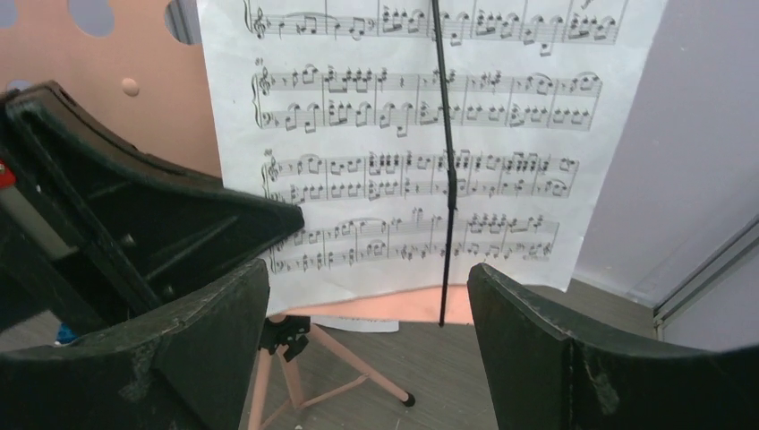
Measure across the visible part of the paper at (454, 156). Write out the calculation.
Actual size ≈ 20.2 cm
Endpoints: (220, 156), (611, 156)
Apparent size = 611 − 220 = 391 px
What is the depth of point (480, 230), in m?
0.233
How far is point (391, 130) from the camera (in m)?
0.197
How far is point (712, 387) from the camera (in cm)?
4.6
